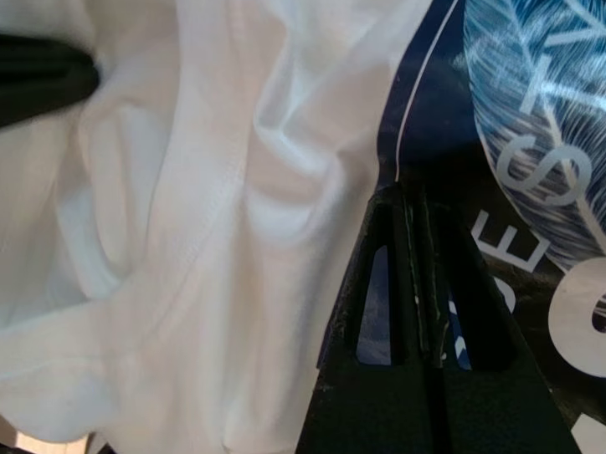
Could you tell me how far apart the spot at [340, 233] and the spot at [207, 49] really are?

About 0.072 m

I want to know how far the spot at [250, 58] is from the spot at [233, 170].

About 0.034 m

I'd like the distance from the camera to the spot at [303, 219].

About 0.153 m

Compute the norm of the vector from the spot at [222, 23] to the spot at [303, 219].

About 0.066 m

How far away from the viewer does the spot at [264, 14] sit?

About 0.158 m

